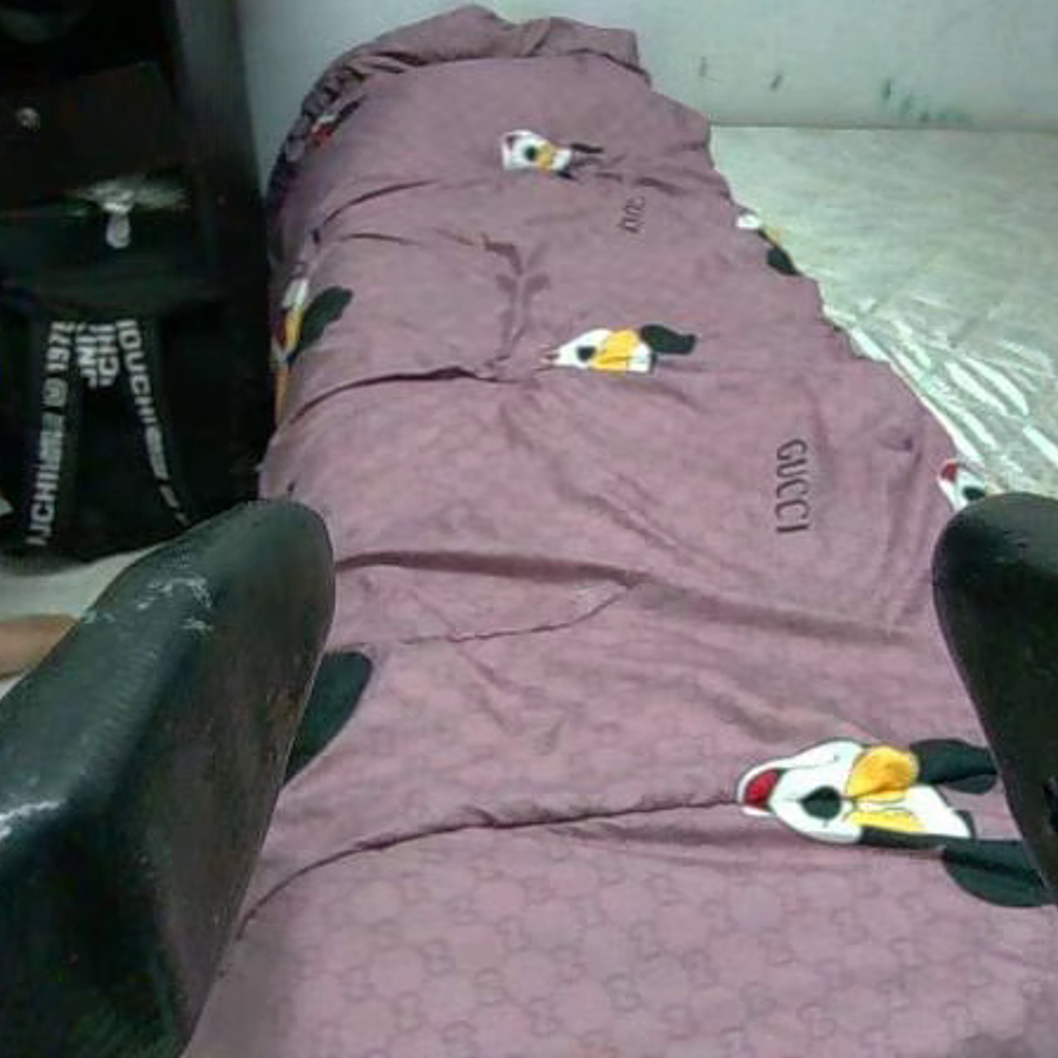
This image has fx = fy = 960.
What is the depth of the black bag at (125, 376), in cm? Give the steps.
Actual span ≈ 35.2 cm
Edges: (123, 549), (128, 256)
Span in the image = √((128 − 123)² + (549 − 256)²) = 293 px
Distance from the camera = focal length × actual span ÷ span in the image = 960 × 35.2 ÷ 293 = 115.3 cm
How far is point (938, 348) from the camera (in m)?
0.924
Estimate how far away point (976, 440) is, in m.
0.794
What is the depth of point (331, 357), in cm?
82.4
